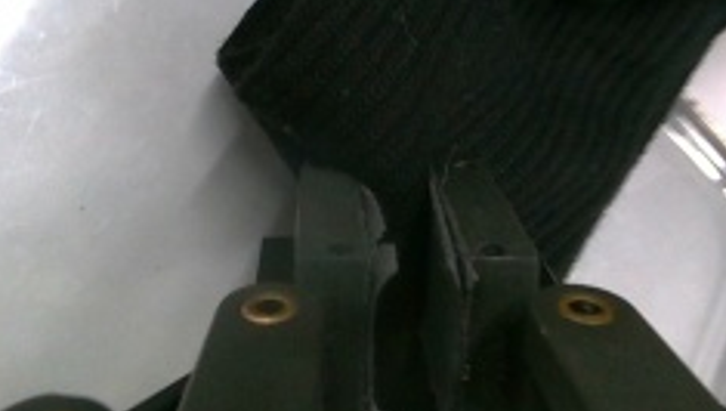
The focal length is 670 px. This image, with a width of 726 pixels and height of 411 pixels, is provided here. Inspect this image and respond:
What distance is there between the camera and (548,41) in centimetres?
12.7

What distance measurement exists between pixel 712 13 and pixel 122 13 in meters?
0.122

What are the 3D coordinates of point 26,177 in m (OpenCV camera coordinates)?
(-0.052, -0.004, 0.101)

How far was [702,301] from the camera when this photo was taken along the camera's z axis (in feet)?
0.553

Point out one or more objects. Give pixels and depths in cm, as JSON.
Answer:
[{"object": "black sock", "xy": [471, 35], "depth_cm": 11.3}]

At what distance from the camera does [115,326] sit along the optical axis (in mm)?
104

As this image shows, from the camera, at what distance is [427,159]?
9.9 centimetres

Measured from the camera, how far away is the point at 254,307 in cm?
7.0

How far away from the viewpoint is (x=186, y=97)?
0.378 ft

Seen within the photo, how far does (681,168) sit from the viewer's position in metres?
0.172

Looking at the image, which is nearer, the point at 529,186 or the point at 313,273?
the point at 313,273

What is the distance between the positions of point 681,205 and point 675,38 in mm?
46

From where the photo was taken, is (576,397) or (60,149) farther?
(60,149)

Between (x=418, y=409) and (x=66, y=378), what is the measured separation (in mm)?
52

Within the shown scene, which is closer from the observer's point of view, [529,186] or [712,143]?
[529,186]

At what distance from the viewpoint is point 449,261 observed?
0.081m

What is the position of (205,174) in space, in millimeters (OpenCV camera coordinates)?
(-27, -5, 115)

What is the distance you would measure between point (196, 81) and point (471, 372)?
0.070m
